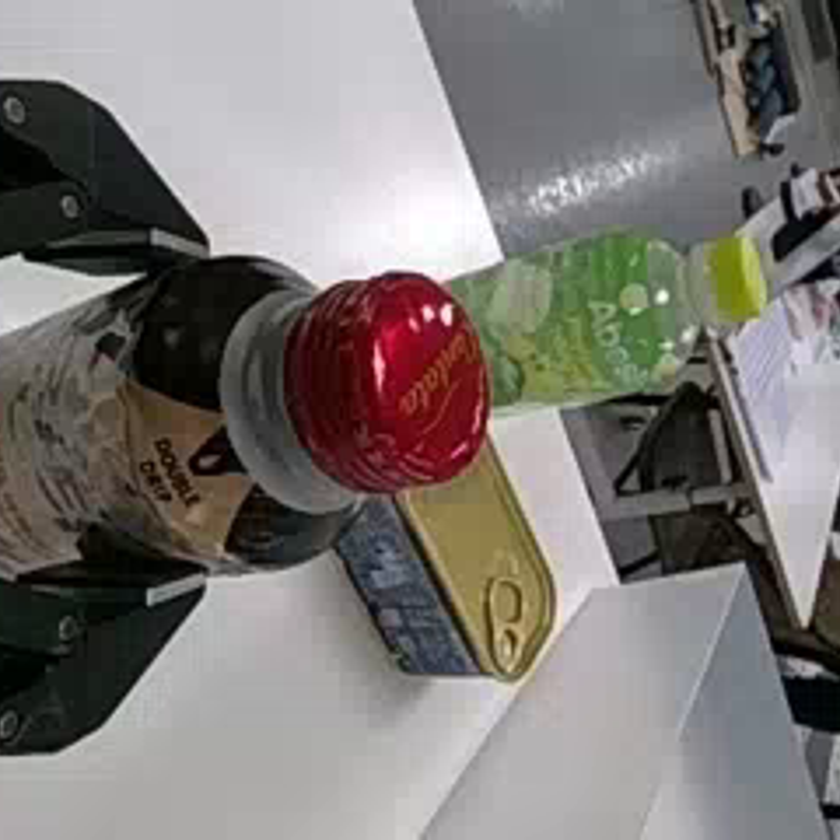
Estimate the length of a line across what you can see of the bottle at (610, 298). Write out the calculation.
True size ≈ 5.6 cm
Endpoints: (596, 235), (632, 389)
Size in pixels = sqrt((632 - 596)^2 + (389 - 235)^2) = 158 px
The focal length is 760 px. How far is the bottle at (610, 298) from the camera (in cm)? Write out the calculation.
Distance = focal length * true size / size in pixels = 760 * 5.6 / 158 = 26.9 cm
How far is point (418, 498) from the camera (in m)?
0.250
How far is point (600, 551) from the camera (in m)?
0.450
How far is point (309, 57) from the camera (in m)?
0.312
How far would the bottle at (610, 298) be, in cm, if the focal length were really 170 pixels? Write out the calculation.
Distance = focal length * true size / size in pixels = 170 * 5.6 / 158 = 6.0 cm
